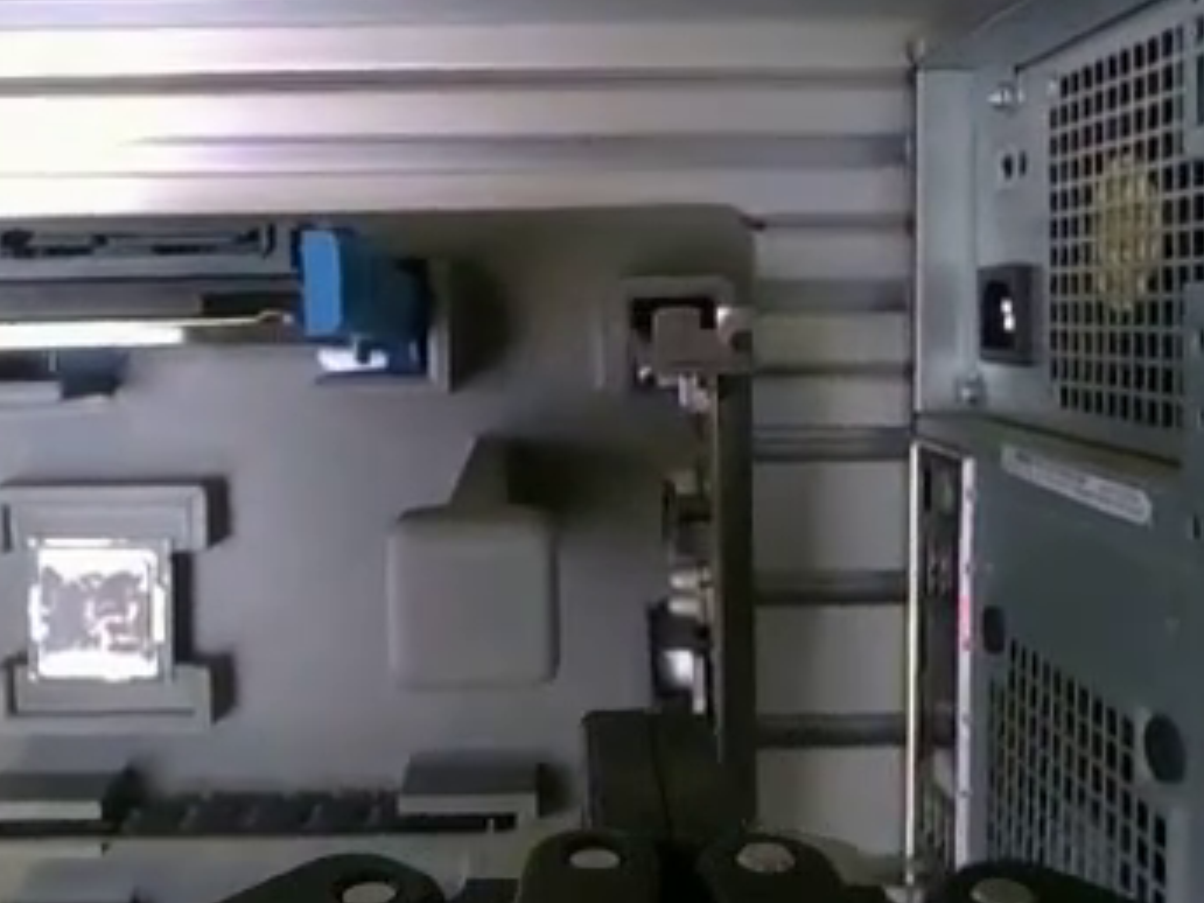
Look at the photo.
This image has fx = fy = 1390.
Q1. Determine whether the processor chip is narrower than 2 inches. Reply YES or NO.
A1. YES.

